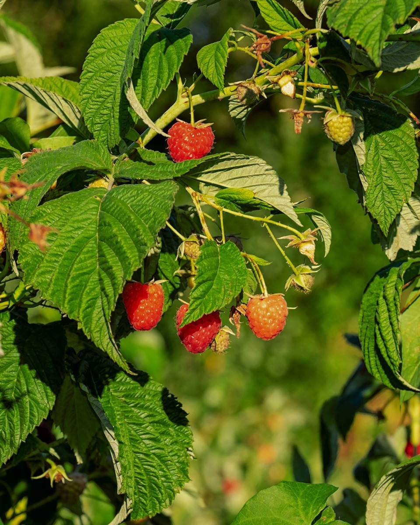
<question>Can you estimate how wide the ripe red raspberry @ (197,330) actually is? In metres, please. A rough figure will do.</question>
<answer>0.02 metres</answer>
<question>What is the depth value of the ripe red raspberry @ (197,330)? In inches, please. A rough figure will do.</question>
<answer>17 inches</answer>
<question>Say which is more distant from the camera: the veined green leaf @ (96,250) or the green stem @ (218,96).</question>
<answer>The green stem</answer>
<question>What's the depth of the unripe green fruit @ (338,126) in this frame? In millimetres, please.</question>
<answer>429 millimetres</answer>
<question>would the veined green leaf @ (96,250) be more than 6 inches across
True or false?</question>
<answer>False</answer>
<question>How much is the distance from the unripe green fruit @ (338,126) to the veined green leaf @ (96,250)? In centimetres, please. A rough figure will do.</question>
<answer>12 centimetres</answer>
